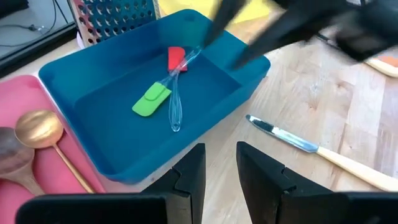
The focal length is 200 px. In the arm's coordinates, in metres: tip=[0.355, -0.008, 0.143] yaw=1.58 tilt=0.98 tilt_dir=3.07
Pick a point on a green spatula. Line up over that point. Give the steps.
Green spatula: at (151, 100)
Spot straight below the gripper: (193, 207)
Error right in the image ≈ -0.068 m
Error up in the image ≈ 0.145 m
Image right, in the arm's axes = (cos(yaw), sin(yaw)) = (cos(1.58), sin(1.58)) = (-0.009, 1.000)
Image up, in the arm's axes = (-sin(yaw), cos(yaw)) = (-1.000, -0.009)
Move = error right × image right + error up × image up = -0.068 × (-0.009, 1.000) + 0.145 × (-1.000, -0.009) = (-0.144, -0.069) m
Goal = tip + move = (0.355, -0.008) + (-0.144, -0.069) = (0.211, -0.077) m
Length of the move = √((-0.144)² + (-0.069)²) = 0.160 m
Lined up to begin with (within 0.02 m)? 0.160 ≥ 0.02, so no
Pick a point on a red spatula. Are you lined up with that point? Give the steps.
Red spatula: at (176, 59)
Spot straight below the gripper: (193, 207)
Error right in the image ≈ -0.037 m
Error up in the image ≈ 0.234 m
Image right, in the arm's axes = (cos(yaw), sin(yaw)) = (cos(1.58), sin(1.58)) = (-0.009, 1.000)
Image up, in the arm's axes = (-sin(yaw), cos(yaw)) = (-1.000, -0.009)
Move = error right × image right + error up × image up = -0.037 × (-0.009, 1.000) + 0.234 × (-1.000, -0.009) = (-0.234, -0.039) m
Goal = tip + move = (0.355, -0.008) + (-0.234, -0.039) = (0.121, -0.047) m
Length of the move = √((-0.234)² + (-0.039)²) = 0.237 m
Lined up (within 0.02 m)? 0.237 ≥ 0.02, so no
